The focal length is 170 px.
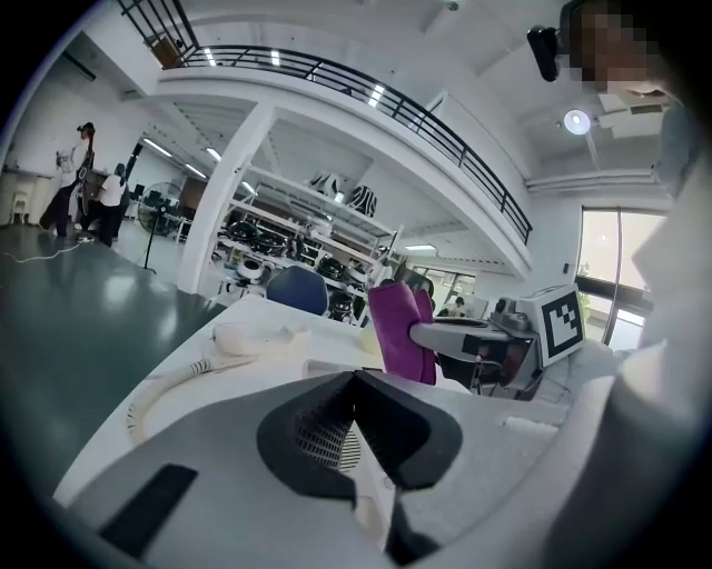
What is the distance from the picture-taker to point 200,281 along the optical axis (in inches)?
61.53

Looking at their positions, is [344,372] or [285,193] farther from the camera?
[285,193]

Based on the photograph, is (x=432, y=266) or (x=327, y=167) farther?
(x=432, y=266)

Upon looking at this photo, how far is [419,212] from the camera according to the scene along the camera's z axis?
2949mm

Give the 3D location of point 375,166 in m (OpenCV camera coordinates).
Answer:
(0.315, -1.713, 2.094)

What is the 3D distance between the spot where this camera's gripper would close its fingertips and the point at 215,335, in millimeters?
238

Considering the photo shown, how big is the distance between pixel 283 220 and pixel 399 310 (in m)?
1.801

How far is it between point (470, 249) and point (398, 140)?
2899 mm

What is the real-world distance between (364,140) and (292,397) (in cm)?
223.9

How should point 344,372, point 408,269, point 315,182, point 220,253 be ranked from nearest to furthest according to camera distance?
point 344,372 → point 408,269 → point 315,182 → point 220,253

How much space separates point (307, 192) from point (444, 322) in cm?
189.4

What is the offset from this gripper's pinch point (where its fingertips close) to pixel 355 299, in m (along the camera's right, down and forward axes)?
(0.019, 0.128, 2.071)

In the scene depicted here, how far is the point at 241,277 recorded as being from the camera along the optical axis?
168.1cm

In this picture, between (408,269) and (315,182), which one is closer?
(408,269)

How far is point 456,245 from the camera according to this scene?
3.506 metres

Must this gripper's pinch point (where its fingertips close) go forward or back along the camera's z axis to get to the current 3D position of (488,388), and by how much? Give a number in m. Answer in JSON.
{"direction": "forward", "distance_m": 0.027}

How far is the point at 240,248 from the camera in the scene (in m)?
1.614

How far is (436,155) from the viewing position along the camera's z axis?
1.663m

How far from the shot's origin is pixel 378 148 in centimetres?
158.7

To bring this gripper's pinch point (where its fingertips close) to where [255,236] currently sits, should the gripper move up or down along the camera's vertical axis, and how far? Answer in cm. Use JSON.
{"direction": "up", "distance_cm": 62.0}

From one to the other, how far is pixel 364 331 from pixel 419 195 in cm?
266.6

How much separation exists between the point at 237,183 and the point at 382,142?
5.545 feet

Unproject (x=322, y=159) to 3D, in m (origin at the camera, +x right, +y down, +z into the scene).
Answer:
(-0.555, -2.249, 2.549)

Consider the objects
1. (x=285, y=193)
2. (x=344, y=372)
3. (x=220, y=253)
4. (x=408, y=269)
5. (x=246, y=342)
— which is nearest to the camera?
(x=344, y=372)

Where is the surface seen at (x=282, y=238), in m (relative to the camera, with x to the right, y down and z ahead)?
(-0.838, -0.558, 1.850)

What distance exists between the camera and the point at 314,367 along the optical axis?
0.679 ft

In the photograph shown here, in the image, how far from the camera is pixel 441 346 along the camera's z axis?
0.156m
